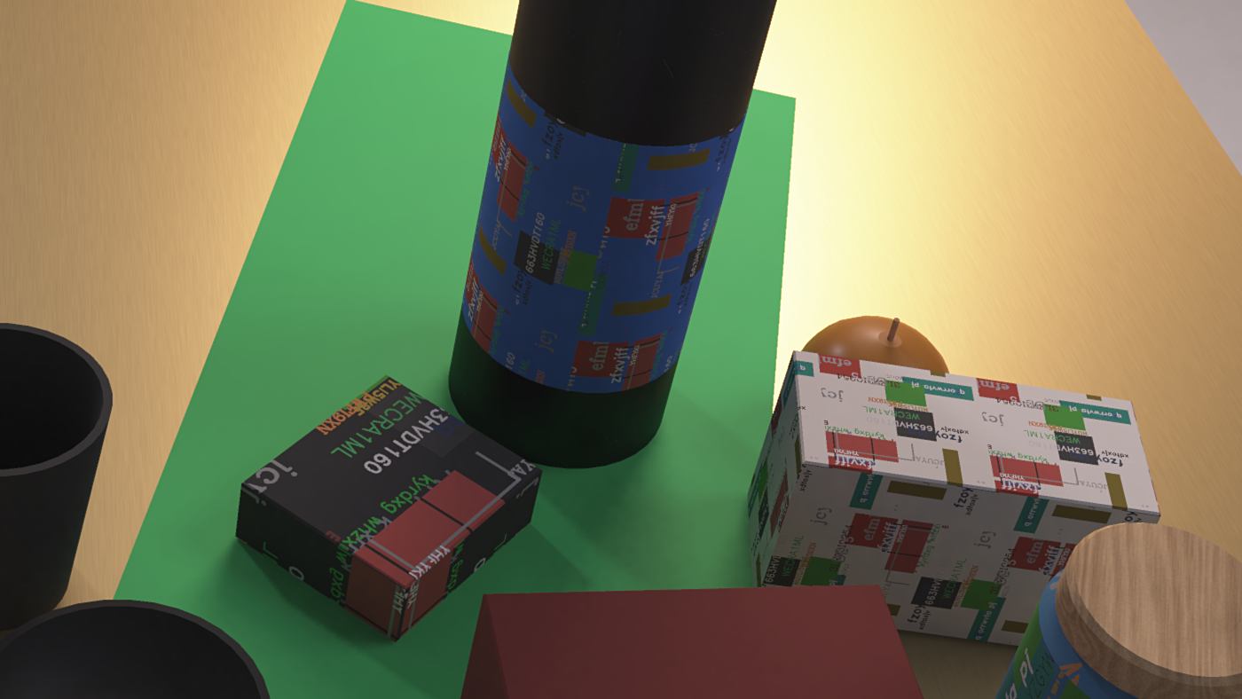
quick q: pixel x=326, y=577 farther from cam than pixel x=961, y=84?
Answer: No
Is the separation between the box at x=938, y=490 and the camera under 30 cm?
Answer: No
Is pixel x=517, y=208 less than 50 cm away from where the picture was taken?
Answer: No
Estimate how far from the lens pixel x=689, y=103 is.
Answer: 76 cm
Find the distance between the box at x=938, y=490 and pixel x=517, y=208.
Answer: 18 cm
Let me know whether pixel x=536, y=314 is farther from the camera than 100 cm.
Answer: No
